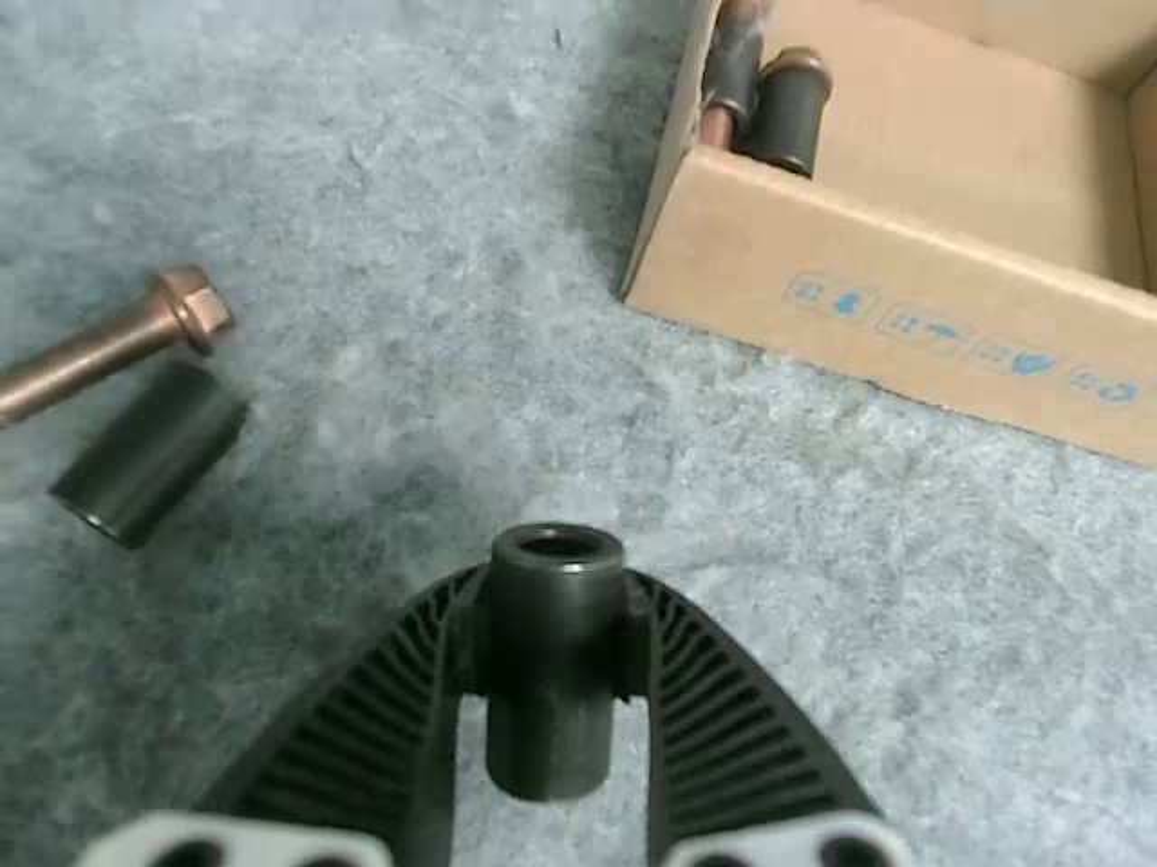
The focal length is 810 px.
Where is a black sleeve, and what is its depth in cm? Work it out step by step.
Pixel: (548, 658)
Opposite edges: (557, 522), (557, 801)
Apparent size = 801 - 522 = 279 px
Real size ~ 4.0 cm
Distance = focal length * real size / apparent size = 810 * 4.0 / 279 = 11.6 cm
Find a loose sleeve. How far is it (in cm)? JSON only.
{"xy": [149, 448], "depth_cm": 15.3}
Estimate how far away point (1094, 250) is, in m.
0.250
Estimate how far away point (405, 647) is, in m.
0.104
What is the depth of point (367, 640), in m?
0.105
